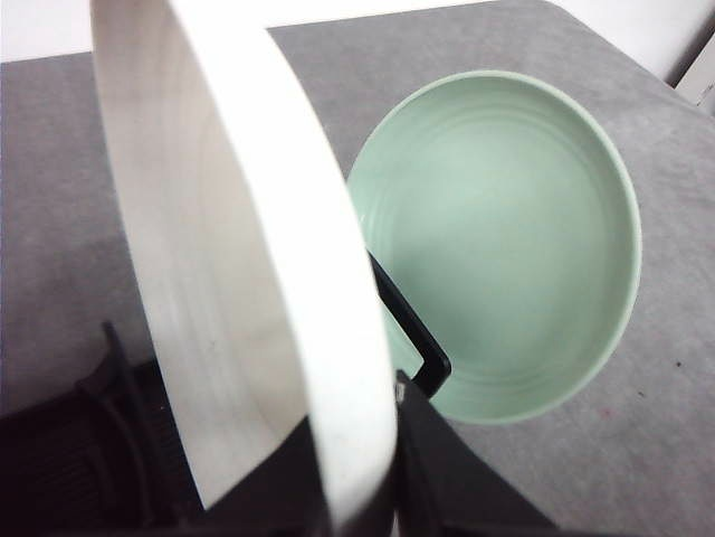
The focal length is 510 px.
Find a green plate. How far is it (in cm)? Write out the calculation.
Location: (493, 195)
Edge pixels: (442, 80), (575, 392)
Apparent span = √((575 - 442)² + (392 - 80)²) = 339 px
True span ≈ 18.7 cm
Distance = focal length · true span / apparent span = 510 · 18.7 / 339 = 28.1 cm
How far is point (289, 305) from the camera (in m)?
0.064
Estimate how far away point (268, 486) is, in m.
0.077
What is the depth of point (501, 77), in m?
0.272
